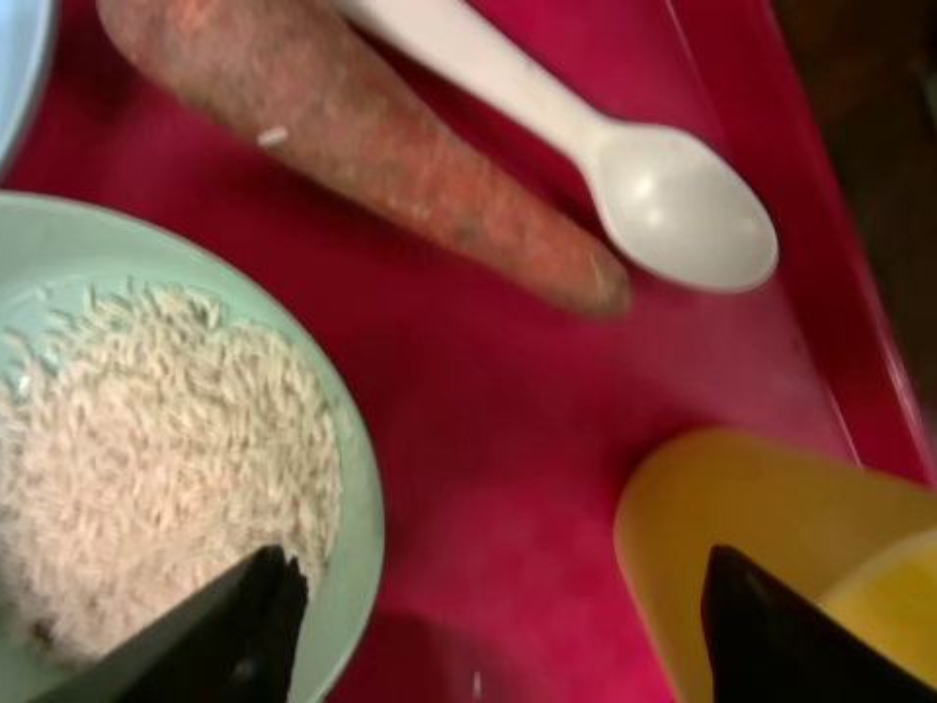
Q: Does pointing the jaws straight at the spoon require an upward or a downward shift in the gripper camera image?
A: Up.
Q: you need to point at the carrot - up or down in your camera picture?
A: Up.
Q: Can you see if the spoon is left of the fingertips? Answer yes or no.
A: No.
